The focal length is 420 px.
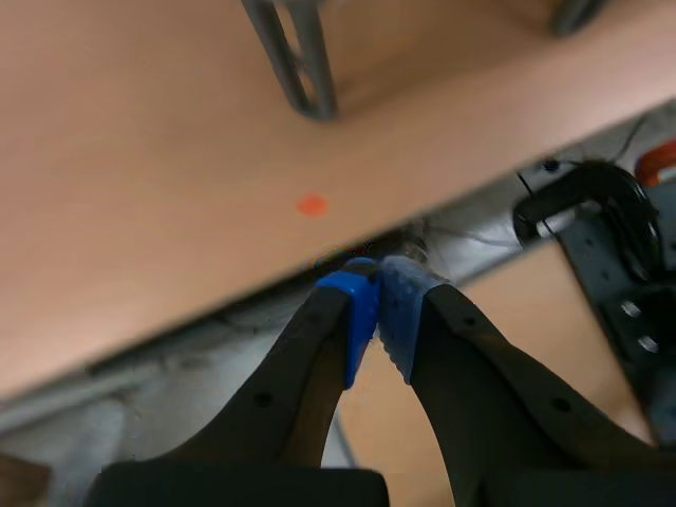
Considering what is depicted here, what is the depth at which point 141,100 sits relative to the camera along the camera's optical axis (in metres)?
0.42

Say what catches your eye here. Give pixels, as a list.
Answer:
- table leg (297, 54)

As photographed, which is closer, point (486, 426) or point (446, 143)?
point (486, 426)

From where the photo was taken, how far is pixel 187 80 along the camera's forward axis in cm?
41.5

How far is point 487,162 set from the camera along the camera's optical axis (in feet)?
1.26

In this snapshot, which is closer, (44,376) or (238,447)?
(238,447)

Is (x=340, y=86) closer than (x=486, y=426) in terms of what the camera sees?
No

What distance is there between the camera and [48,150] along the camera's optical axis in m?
0.42

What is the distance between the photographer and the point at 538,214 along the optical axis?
452 mm

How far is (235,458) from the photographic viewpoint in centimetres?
5.8

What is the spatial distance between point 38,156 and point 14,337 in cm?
18.5

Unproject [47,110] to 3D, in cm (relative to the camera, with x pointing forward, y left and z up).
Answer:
(42.1, 30.2, 15.5)

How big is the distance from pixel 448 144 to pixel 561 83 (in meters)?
0.12

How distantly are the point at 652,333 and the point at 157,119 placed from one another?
486 mm

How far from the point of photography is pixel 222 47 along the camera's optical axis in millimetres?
415

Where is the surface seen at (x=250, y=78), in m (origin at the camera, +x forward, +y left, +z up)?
(0.411, 0.090, 0.182)

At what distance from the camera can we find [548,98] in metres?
0.38

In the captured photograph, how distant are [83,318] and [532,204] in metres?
0.49
